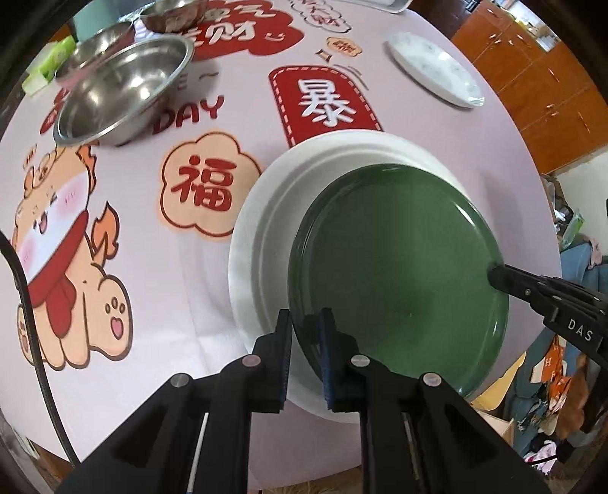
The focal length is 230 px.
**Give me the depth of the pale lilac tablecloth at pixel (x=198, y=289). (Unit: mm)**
147 mm

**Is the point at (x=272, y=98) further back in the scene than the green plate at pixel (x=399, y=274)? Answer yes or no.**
yes

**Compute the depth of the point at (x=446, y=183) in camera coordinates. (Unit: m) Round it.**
0.16 m

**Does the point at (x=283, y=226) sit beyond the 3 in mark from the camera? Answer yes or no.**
yes

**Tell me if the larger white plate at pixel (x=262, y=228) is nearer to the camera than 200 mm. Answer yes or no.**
yes

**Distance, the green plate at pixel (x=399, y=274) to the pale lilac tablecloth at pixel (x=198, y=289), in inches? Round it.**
5 in

